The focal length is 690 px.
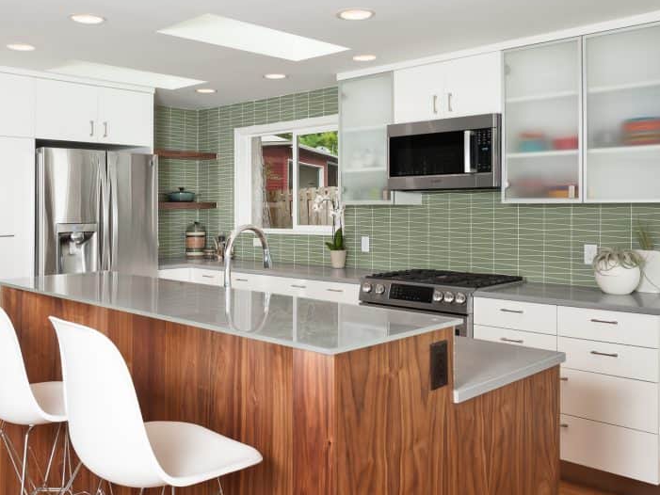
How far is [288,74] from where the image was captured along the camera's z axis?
15.3 feet

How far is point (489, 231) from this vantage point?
4326 mm

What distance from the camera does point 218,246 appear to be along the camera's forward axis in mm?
5938

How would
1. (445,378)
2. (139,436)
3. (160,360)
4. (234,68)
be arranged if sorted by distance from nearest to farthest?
(139,436)
(445,378)
(160,360)
(234,68)

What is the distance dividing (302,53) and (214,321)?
2.71m

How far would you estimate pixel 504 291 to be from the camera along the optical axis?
370cm

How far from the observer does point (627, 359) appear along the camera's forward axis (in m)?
3.22

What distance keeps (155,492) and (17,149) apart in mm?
3000

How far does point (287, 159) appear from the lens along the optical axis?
575 centimetres

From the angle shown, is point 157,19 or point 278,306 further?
point 157,19

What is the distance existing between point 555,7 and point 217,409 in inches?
92.4

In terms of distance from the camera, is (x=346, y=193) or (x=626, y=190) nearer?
(x=626, y=190)

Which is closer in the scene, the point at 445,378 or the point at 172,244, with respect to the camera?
the point at 445,378

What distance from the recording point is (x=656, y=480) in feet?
10.4

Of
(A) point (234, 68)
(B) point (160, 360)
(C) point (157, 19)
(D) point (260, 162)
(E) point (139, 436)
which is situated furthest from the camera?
(D) point (260, 162)

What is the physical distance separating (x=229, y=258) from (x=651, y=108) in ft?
7.29

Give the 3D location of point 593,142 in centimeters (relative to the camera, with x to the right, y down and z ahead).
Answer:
(133, -53, 355)

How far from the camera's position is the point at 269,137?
585cm

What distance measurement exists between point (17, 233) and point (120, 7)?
1.99m

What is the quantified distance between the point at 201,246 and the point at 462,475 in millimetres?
4379

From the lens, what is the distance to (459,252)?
176 inches

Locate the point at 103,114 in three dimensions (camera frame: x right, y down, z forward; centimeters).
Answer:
(-162, -95, 487)

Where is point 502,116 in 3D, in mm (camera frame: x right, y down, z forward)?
(945, -723, 3849)
